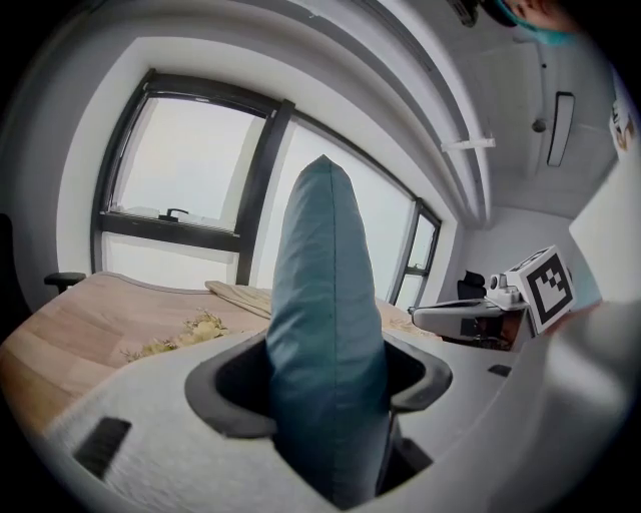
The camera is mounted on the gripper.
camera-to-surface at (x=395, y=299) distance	68.8 in.
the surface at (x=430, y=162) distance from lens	44.5 in.
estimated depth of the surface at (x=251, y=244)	31.0 in.
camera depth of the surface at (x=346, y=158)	42.3 in.
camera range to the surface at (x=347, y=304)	3.0 in.
